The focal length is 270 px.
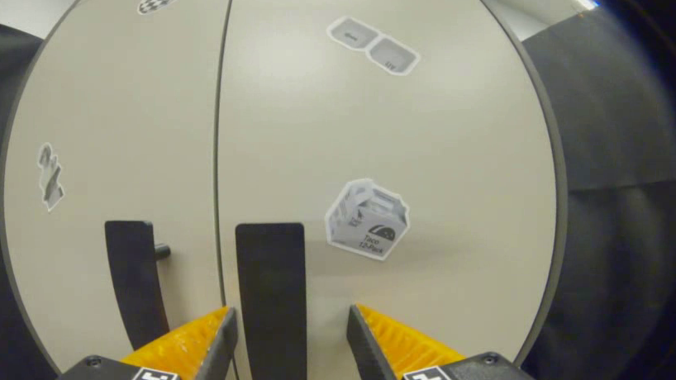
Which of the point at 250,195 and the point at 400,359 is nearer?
the point at 400,359

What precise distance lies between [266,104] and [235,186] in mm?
59

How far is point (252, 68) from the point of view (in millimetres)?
150

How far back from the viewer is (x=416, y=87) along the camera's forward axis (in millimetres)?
161

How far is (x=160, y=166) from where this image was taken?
141 millimetres

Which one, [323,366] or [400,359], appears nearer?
[400,359]

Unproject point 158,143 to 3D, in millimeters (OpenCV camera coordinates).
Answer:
(-115, -37, 141)

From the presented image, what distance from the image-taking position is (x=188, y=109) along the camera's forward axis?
146mm

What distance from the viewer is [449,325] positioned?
0.156 meters

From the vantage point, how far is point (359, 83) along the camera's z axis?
15.6 cm

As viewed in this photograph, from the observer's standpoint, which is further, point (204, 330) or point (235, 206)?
point (235, 206)

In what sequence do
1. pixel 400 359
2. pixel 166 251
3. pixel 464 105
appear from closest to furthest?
pixel 400 359, pixel 166 251, pixel 464 105

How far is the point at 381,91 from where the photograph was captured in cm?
15.7

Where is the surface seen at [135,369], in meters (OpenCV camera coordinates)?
(-0.062, 0.067, 0.047)

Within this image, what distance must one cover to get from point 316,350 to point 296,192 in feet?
0.382

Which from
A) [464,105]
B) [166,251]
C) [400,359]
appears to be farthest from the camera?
[464,105]

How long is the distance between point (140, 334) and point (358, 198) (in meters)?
0.151

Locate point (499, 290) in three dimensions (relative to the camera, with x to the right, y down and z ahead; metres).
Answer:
(0.129, 0.081, 0.162)

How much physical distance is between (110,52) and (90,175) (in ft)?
0.429

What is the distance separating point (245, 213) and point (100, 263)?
127mm

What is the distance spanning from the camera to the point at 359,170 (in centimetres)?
15.2

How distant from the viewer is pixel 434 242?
0.155m

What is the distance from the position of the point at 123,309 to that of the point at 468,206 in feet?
0.703
